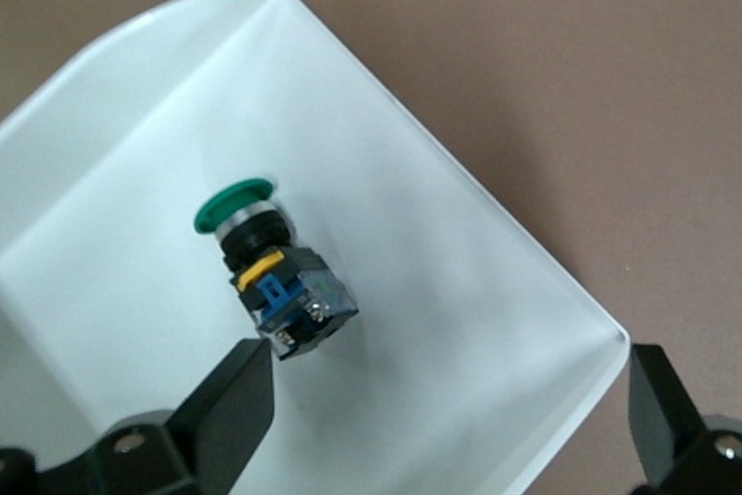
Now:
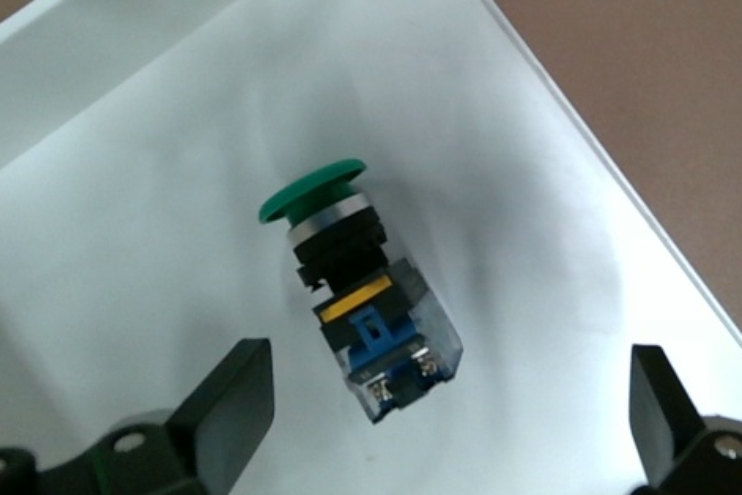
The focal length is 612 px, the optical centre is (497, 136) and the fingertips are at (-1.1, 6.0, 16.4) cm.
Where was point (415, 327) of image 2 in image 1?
[303, 285]
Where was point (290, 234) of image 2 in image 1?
[215, 234]
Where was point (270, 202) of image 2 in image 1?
[198, 214]
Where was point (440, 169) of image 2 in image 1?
[333, 182]
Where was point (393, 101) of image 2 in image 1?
[294, 138]
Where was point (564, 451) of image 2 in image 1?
[446, 381]
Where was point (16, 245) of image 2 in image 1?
[35, 286]
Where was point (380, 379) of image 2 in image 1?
[283, 327]
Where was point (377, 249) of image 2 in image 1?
[280, 238]
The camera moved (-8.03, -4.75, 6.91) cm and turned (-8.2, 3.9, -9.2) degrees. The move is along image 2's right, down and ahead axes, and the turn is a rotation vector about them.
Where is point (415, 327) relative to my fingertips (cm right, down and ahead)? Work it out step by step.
In image 1: (303, 285)
Lens distortion: small
Corrected for the turn = (303, 285) rotated by (8.2, -3.9, 9.2) degrees = (246, 162)
Disparity in x = 246 - 415 = -169 px
Pixels from centre = 246 - 497 = -251 px
Depth = (focal length * move right - pixels from centre * move ahead) / disparity = (612 * (-8.03) - (-251) * 6.91) / (-169) = (-4914.36 - (-1734.41)) / (-169) = -3179.95 / (-169) = 18.8 cm
Right of the camera = (x - centre x) * depth / focal length = (415 - 497) * 18.8 / 612 = -2.5 cm
Down from the camera = (y - centre y) * depth / focal length = (327 - 136) * 18.8 / 612 = 5.9 cm
From the fingertips = (right, down, depth) - fingertips = (-2.5, 5.9, 18.8) - (-1.1, 6.0, 16.4) = (-1.4, -0.1, 2.4) cm
Would the fingertips close on that exact spot? no
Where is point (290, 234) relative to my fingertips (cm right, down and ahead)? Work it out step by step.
In image 1: (215, 234)
Lens distortion: small
Corrected for the turn = (215, 234) rotated by (8.2, -3.9, 9.2) degrees = (160, 97)
Disparity in y = 97 - 234 = -137 px
Pixels from centre = 97 - 136 = -39 px
Depth = (focal length * move down - pixels from centre * move ahead) / disparity = (612 * (-4.75) - (-39) * 6.91) / (-137) = (-2907 - (-269.49)) / (-137) = -2637.51 / (-137) = 19.3 cm
Right of the camera = (x - centre x) * depth / focal length = (290 - 497) * 19.3 / 612 = -6.5 cm
Down from the camera = (y - centre y) * depth / focal length = (234 - 136) * 19.3 / 612 = 3.1 cm
From the fingertips = (right, down, depth) - fingertips = (-6.5, 3.1, 19.3) - (-1.1, 6.0, 16.4) = (-5.4, -2.9, 2.9) cm
Would the fingertips close on that exact spot? no
